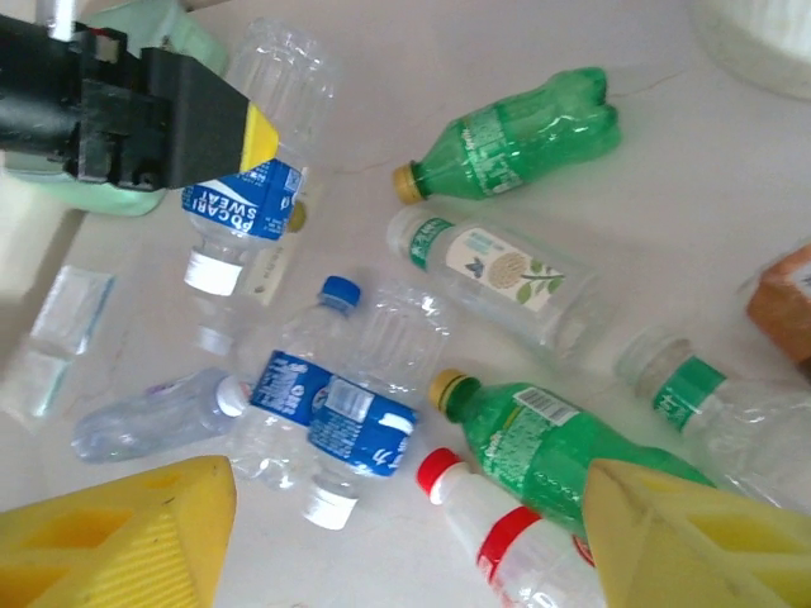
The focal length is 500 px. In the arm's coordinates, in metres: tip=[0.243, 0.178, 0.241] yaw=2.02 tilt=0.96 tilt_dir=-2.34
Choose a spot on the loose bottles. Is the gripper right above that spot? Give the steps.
Loose bottles: pixel (368, 418)
Spot straight below the gripper: (566, 506)
Offset right in the picture ≈ -0.109 m
Offset up in the picture ≈ 0.049 m
Picture right, in the arm's axes = (cos(yaw), sin(yaw)) = (cos(2.02), sin(2.02)) = (-0.434, 0.901)
Picture up, in the arm's axes = (-sin(yaw), cos(yaw)) = (-0.901, -0.434)
Move = offset right * picture right + offset up * picture up = -0.109 * (-0.434, 0.901) + 0.049 * (-0.901, -0.434) = (0.003, -0.119) m
Goal = tip + move = (0.243, 0.178) + (0.003, -0.119) = (0.246, 0.059) m
Distance to move = sqrt(0.003^2 + (-0.119)^2) = 0.119 m
Lined up (within 0.02 m)? 0.119 >= 0.02, so no
